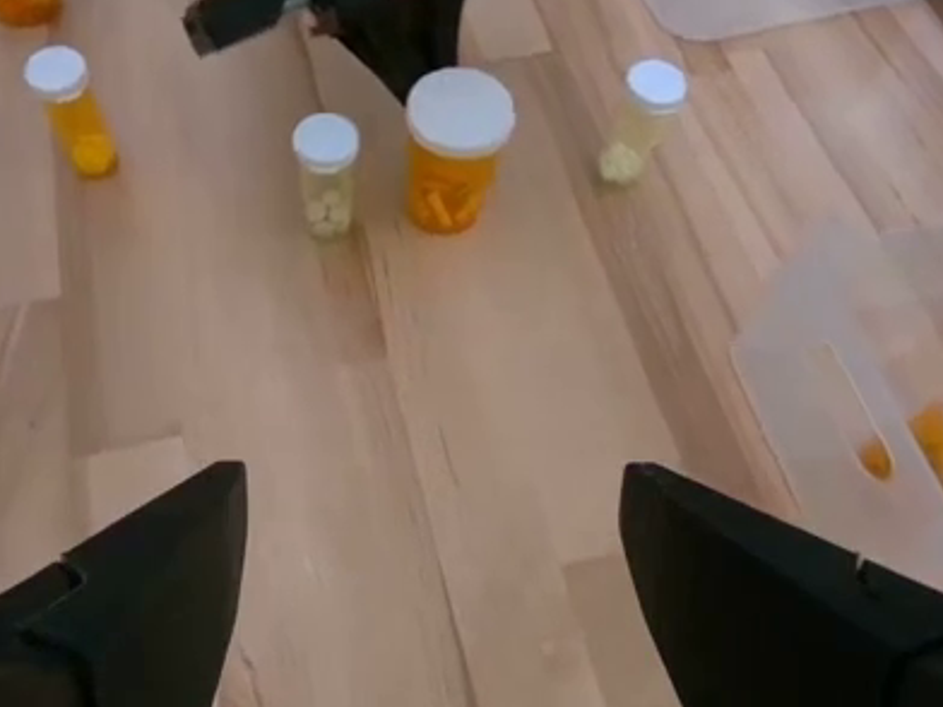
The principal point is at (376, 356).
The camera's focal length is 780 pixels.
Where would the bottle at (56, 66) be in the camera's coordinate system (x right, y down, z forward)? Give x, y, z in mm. (-135, -127, 333)
